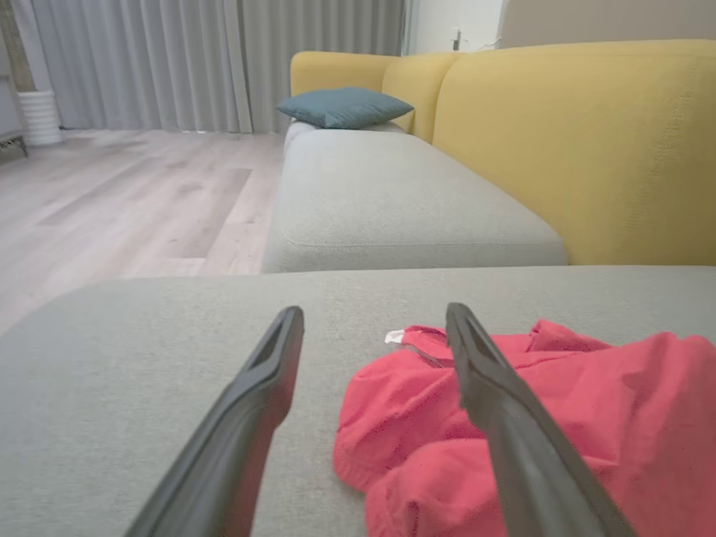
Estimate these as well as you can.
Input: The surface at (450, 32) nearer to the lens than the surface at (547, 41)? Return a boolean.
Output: false
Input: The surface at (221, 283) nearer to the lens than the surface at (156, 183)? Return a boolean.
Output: true
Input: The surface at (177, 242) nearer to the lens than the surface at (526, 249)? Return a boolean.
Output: false
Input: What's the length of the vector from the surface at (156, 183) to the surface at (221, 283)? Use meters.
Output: 1.88 m
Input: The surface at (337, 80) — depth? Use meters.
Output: 2.61 m
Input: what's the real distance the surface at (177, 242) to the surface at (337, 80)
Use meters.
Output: 1.82 m
